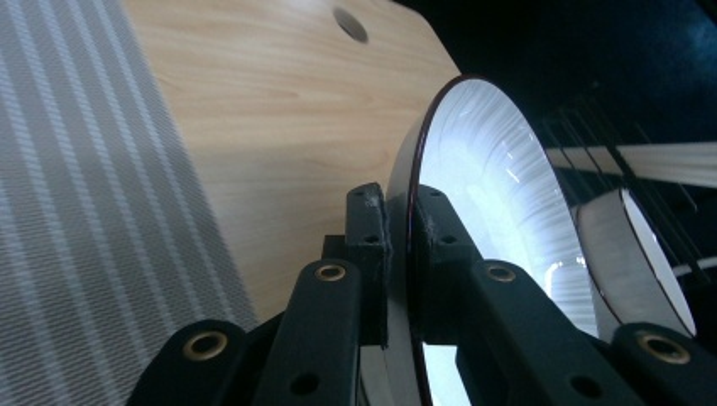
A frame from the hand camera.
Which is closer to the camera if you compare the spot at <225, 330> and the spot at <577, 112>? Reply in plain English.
The nearer one is the spot at <225, 330>.
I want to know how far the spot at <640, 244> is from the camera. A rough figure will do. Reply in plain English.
Roughly 10 inches from the viewpoint.
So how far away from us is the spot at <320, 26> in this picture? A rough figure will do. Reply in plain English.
I'd estimate 14 inches.
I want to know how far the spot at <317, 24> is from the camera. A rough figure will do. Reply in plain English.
It's roughly 14 inches from the lens.
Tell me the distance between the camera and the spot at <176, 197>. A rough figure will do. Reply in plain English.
I'd estimate 7 inches.
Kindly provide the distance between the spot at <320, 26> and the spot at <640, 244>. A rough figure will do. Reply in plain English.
About 13 inches, straight-line.
